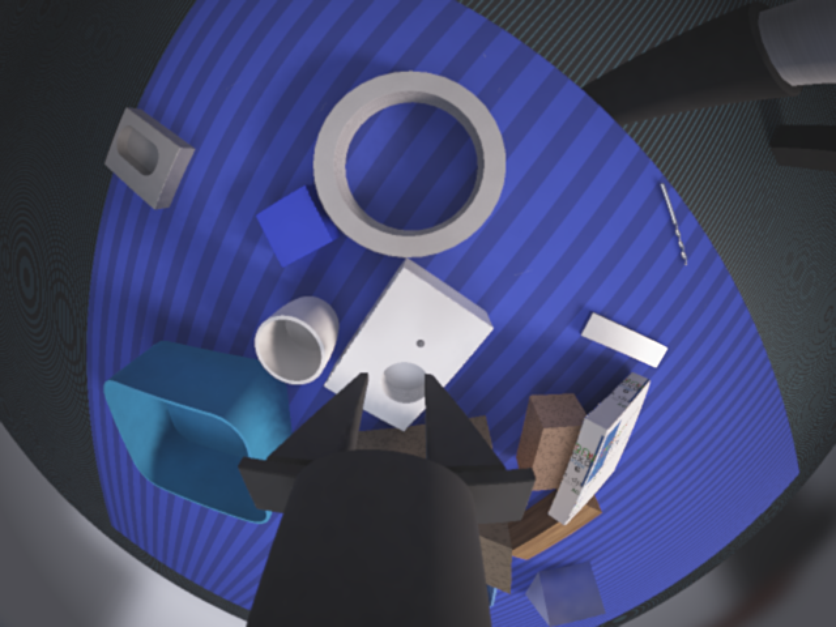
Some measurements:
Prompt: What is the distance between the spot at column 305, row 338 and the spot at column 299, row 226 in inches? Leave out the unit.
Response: 3.0

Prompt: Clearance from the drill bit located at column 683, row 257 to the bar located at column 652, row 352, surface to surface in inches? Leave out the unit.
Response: 2.4

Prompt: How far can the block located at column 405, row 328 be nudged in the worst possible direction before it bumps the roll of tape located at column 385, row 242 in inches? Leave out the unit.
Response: 0.2

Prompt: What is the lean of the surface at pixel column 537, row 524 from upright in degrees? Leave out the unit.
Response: 0

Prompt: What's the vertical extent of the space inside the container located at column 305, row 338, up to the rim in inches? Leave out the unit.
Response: 1.4

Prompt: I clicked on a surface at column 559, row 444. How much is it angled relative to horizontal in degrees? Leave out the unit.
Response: 0

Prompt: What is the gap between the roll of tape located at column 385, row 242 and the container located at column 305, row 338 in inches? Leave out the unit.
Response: 1.9

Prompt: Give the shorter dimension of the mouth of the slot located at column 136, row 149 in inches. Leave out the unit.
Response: 0.9

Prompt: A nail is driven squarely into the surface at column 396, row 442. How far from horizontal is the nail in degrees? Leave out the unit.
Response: 0

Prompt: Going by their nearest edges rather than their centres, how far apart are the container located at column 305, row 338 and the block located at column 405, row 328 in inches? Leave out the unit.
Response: 0.3

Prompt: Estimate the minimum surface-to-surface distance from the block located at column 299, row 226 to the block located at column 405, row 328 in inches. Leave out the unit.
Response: 1.6

